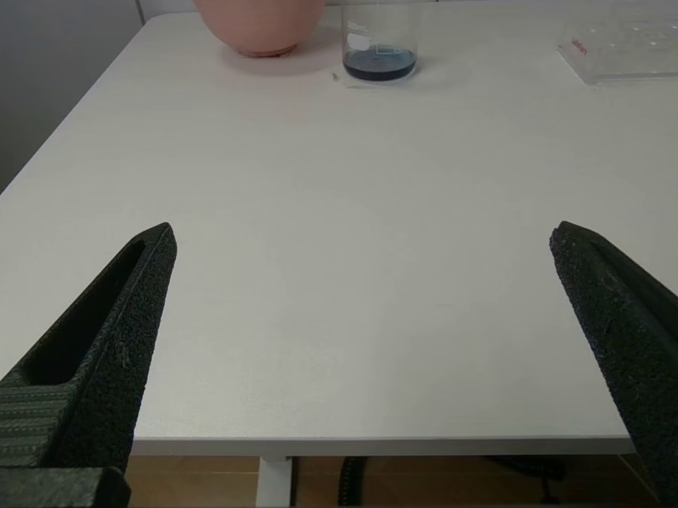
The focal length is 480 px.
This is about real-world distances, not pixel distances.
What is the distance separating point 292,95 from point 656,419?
1.369 feet

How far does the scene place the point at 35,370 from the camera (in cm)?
7.6

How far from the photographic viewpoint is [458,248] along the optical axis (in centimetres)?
30.1

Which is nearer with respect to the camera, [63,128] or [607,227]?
[607,227]

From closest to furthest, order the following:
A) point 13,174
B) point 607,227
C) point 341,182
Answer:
point 607,227, point 341,182, point 13,174

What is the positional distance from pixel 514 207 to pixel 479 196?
25 millimetres

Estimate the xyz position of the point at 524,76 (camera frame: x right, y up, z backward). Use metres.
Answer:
(0.175, 0.168, -0.451)

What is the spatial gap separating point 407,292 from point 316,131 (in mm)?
184

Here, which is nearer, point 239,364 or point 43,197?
point 239,364

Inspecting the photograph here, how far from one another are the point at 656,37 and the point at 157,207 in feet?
1.574

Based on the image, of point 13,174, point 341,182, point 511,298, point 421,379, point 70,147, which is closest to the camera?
point 421,379

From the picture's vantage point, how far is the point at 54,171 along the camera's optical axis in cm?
37.8

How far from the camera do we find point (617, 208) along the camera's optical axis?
1.053 feet

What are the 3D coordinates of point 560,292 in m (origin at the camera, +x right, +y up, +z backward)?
(0.125, -0.022, -0.273)

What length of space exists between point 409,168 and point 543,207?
0.323 feet

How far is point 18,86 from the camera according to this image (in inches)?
28.73

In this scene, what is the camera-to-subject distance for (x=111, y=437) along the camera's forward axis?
0.267 feet

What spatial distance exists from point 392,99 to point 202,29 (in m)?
0.285

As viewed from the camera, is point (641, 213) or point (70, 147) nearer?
point (641, 213)

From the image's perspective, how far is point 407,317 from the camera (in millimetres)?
265

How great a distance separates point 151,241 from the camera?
108mm

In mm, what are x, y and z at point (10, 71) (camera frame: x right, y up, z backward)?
(-504, 280, -713)

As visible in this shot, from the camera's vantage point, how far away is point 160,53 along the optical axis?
52.8 cm
